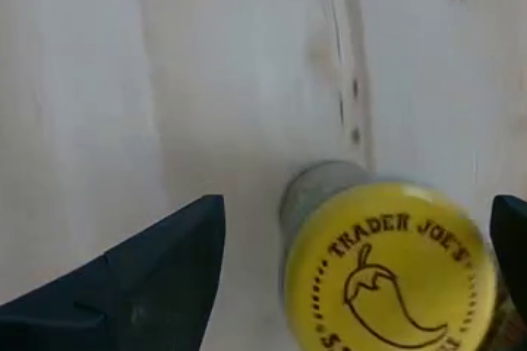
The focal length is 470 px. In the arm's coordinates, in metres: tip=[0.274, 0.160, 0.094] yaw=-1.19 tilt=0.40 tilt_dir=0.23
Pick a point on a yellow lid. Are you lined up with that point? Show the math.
Yellow lid: pixel (390, 272)
Where the gripper would land: (362, 215)
Offset right in the picture: about 0.005 m
Offset up in the picture: about -0.013 m
Picture right, in the arm's axes = (cos(yaw), sin(yaw)) = (cos(-1.19), sin(-1.19)) = (0.372, -0.928)
Picture up, in the arm's axes = (-sin(yaw), cos(yaw)) = (0.928, 0.372)
Move = offset right * picture right + offset up * picture up = 0.005 * (0.372, -0.928) + (-0.013) * (0.928, 0.372) = (-0.010, -0.009) m
New position = tip + move = (0.274, 0.160) + (-0.010, -0.009) = (0.264, 0.151) m
Distance to move = sqrt((-0.010)^2 + (-0.009)^2) = 0.013 m
Lined up (within 0.02 m)? 0.013 < 0.02, so yes
